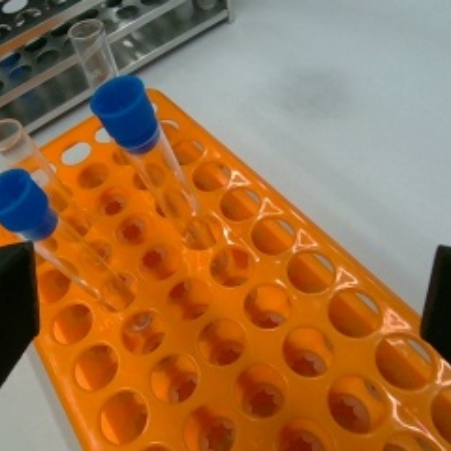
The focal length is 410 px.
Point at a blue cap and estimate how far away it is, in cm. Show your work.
Location: (14, 202)
Edges: (6, 226), (37, 186)
Apparent span = √((37 - 6)² + (226 - 186)²) = 51 px
Physical span ≈ 1.4 cm
Distance from the camera = focal length × physical span / apparent span = 410 × 1.4 / 51 = 11.3 cm
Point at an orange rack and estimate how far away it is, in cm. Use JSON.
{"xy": [280, 361], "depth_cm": 14.7}
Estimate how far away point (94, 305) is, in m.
0.174
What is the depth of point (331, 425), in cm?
13.3
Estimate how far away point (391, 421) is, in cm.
13.1
